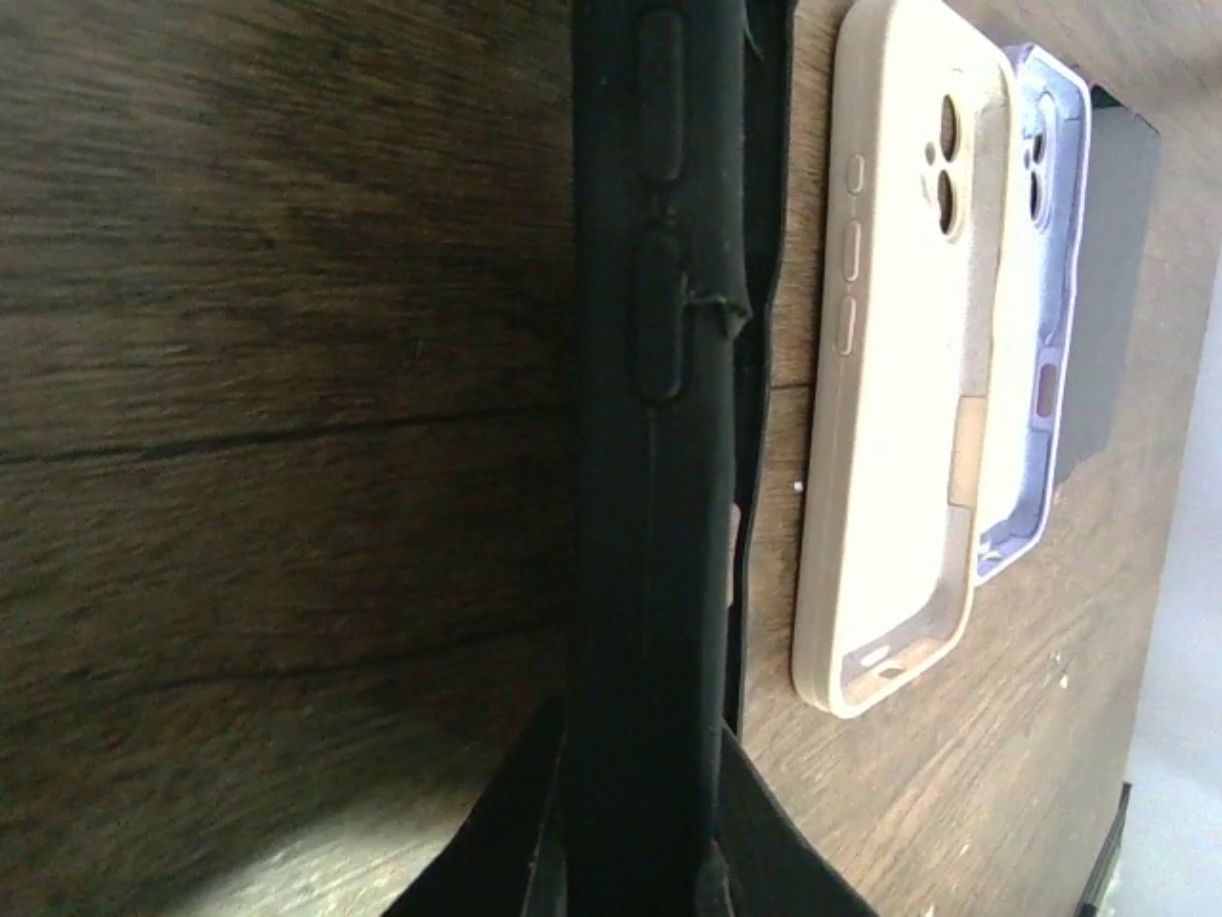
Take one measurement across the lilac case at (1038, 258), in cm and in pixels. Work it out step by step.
True size ~ 15.4 cm
Edge pixels: (1023, 555), (1049, 53)
Size in pixels = sqrt((1049 - 1023)**2 + (555 - 53)**2) = 503 px
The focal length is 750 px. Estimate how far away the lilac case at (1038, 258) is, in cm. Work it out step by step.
Distance = focal length * true size / size in pixels = 750 * 15.4 / 503 = 23.0 cm
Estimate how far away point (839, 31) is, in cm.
14.2
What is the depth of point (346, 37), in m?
0.074
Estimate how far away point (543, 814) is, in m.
0.064
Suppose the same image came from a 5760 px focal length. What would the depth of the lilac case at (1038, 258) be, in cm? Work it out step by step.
Distance = focal length * true size / size in pixels = 5760 * 15.4 / 503 = 176.3 cm
